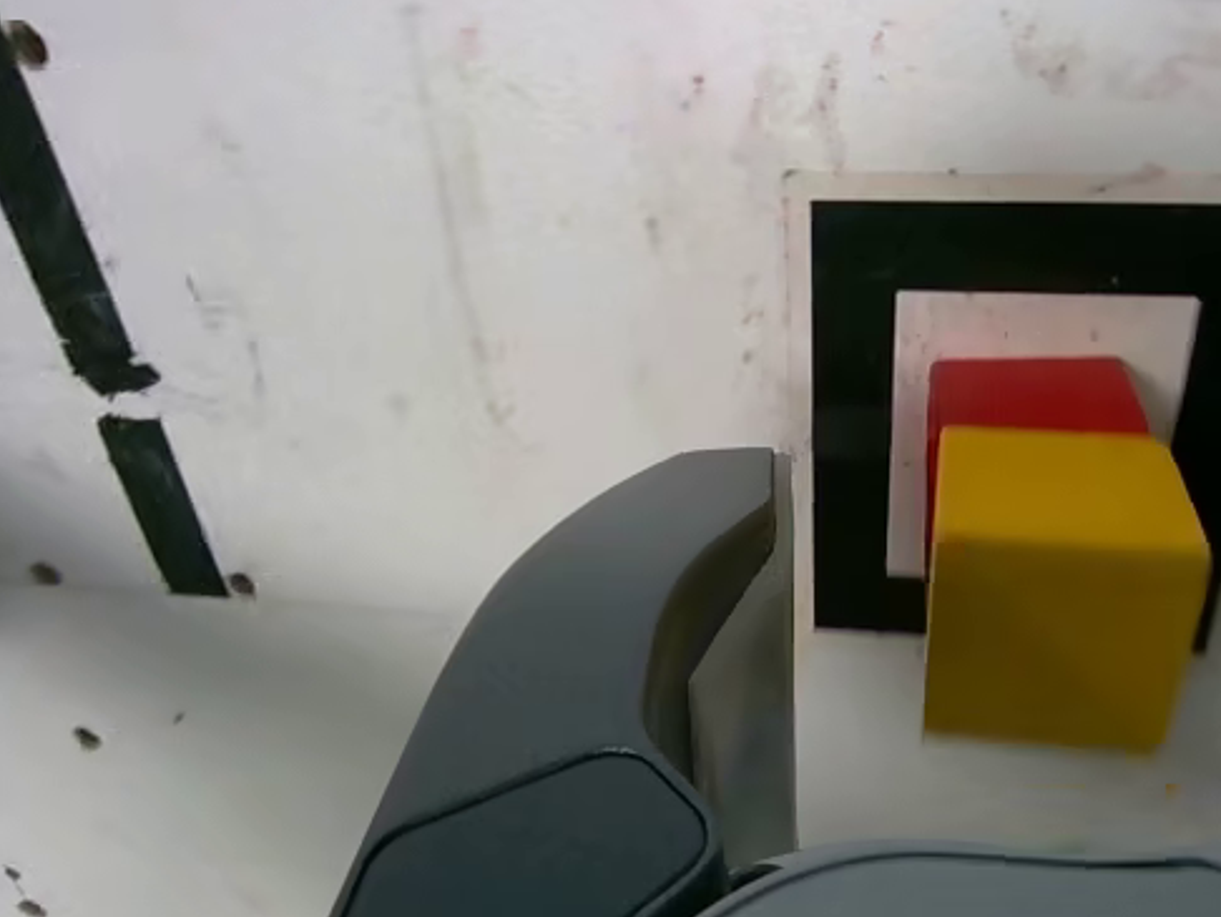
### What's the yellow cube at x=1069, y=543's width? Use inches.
1.6 in.

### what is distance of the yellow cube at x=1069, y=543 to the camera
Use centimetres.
14.5 cm.

